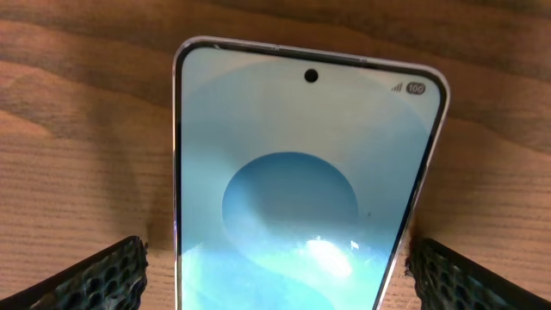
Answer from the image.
fingers-to-phone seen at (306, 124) vertical offset, gripper frame (mm) = up: 46
estimated depth of the phone (mm) = 77
the phone sideways distance from gripper (mm) = right: 9
